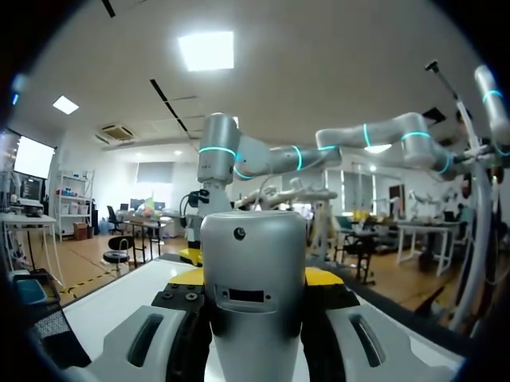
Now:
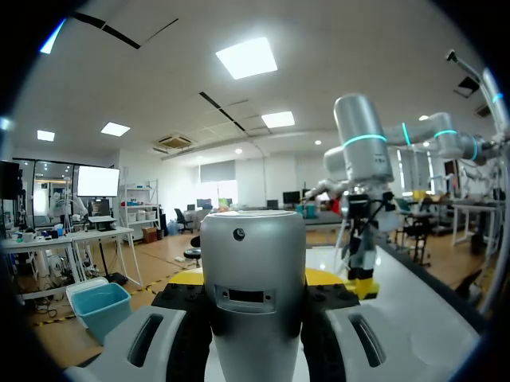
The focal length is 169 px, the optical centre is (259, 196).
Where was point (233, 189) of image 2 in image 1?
[168, 193]
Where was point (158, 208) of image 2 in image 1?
[92, 202]
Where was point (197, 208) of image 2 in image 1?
[129, 209]
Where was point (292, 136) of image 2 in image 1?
hidden
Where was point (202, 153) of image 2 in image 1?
[142, 150]
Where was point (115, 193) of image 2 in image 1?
[46, 175]
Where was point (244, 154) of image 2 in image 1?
[182, 157]
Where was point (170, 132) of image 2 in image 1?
[114, 120]
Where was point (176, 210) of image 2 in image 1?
[109, 208]
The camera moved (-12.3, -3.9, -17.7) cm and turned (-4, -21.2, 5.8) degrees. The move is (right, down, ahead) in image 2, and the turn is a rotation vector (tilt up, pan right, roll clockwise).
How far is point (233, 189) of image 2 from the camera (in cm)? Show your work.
In image 1: (168, 193)
Lens distortion: too large to triangulate
Depth by eye: about 543.9 cm
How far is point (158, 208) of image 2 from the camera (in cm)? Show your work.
In image 1: (92, 202)
Lens distortion: too large to triangulate
Depth by eye: about 449.5 cm
